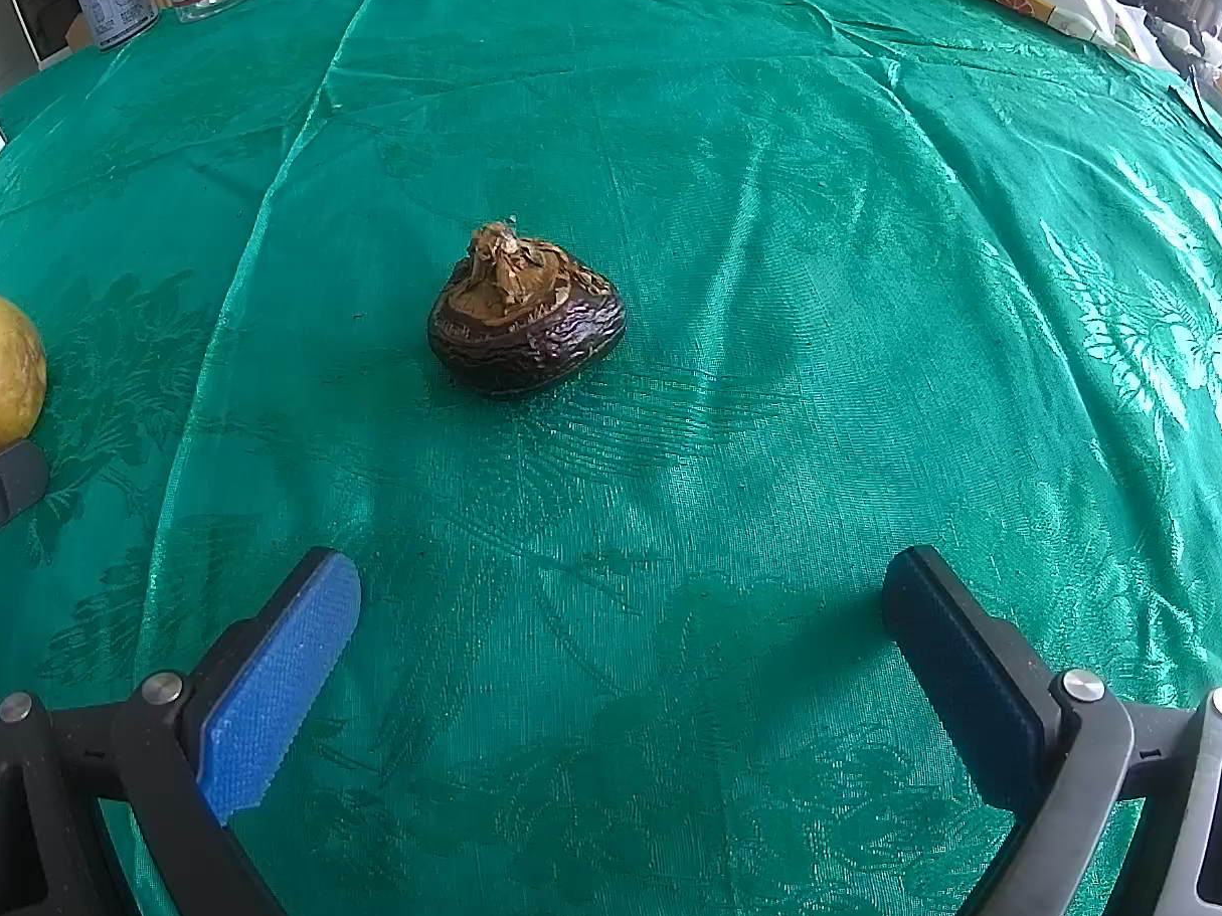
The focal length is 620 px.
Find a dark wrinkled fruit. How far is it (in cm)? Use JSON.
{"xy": [521, 316], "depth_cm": 11.7}
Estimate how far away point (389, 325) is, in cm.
14.9
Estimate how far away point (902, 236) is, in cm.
16.8
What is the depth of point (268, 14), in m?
0.306
